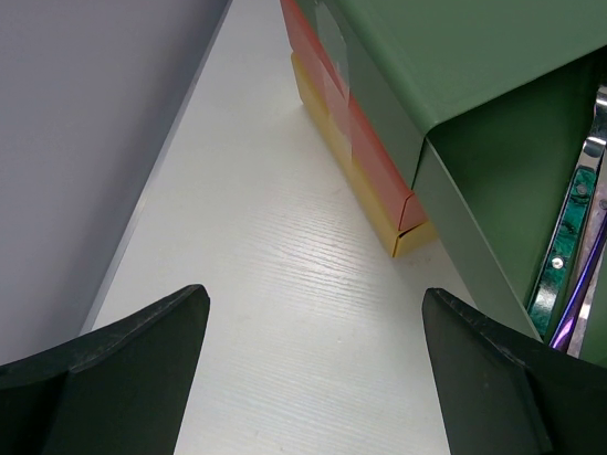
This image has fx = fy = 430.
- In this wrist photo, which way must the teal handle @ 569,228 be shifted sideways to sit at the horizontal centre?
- left
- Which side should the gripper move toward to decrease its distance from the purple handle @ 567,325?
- right
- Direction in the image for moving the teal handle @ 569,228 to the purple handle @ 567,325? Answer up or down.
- down
